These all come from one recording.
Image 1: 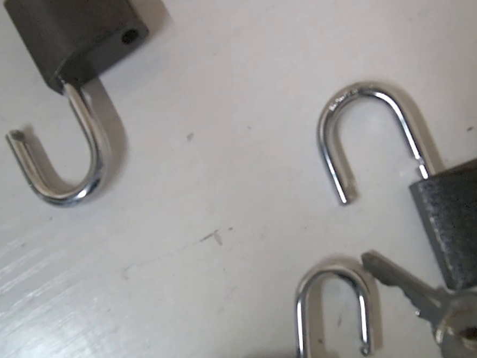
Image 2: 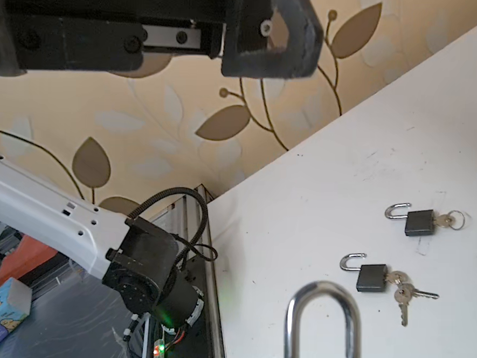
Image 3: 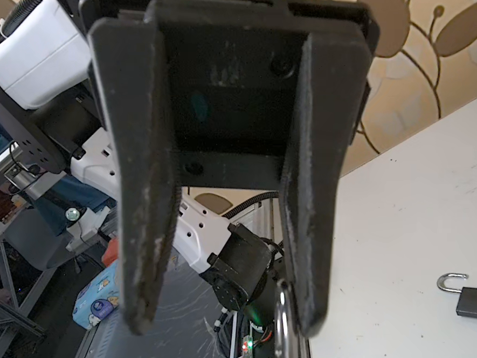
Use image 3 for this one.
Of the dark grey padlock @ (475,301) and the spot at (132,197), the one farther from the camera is the dark grey padlock @ (475,301).
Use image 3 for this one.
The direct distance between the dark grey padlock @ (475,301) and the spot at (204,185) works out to 34.3 centimeters.
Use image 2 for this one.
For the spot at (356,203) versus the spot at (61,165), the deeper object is the spot at (61,165).
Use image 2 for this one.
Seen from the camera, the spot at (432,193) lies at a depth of 43.1 centimeters.
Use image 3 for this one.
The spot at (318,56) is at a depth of 11.2 centimeters.
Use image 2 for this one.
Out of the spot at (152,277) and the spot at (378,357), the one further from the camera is the spot at (152,277).
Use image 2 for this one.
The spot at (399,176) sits 48.5 centimeters from the camera.
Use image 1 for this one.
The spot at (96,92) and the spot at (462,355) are 12.7 centimeters apart.
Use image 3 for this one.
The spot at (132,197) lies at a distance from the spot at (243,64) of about 5.8 centimeters.
